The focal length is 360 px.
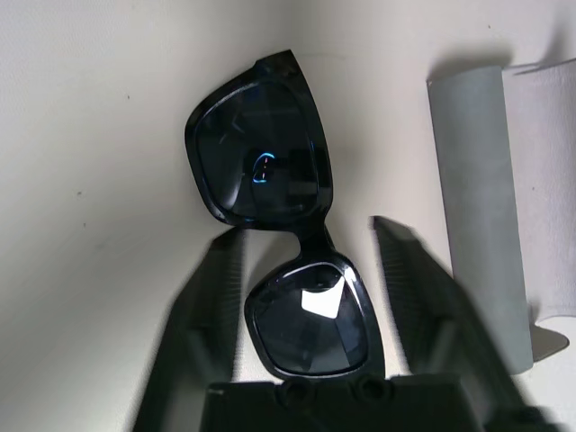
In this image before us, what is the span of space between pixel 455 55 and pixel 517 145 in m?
0.06

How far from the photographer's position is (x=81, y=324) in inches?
5.18

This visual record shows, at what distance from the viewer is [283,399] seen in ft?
0.20

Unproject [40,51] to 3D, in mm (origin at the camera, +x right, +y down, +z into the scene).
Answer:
(-87, -59, 125)

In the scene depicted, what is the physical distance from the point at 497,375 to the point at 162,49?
0.15 metres

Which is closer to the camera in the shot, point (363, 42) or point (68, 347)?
point (68, 347)

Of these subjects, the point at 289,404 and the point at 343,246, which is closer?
the point at 289,404

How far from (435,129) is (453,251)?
0.210 feet

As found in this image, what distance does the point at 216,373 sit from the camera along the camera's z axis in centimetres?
8.5

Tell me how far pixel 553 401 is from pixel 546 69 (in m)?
0.20

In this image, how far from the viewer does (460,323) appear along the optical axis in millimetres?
80

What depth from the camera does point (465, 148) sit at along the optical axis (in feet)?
0.55

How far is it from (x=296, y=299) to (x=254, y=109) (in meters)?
0.08

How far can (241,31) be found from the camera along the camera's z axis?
145 millimetres

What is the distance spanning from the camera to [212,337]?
0.273 feet

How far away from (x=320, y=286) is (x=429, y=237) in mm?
70

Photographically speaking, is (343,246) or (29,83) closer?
(29,83)

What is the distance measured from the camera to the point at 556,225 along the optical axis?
20.2 centimetres

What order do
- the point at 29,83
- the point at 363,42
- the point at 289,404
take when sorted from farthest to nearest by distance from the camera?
1. the point at 363,42
2. the point at 29,83
3. the point at 289,404

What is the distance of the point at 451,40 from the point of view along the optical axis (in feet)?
0.58

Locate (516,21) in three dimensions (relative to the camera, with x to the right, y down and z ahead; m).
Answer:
(0.125, -0.104, 0.187)

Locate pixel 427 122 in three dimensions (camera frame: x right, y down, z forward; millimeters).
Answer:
(71, -46, 174)

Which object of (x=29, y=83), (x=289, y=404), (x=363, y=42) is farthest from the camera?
(x=363, y=42)
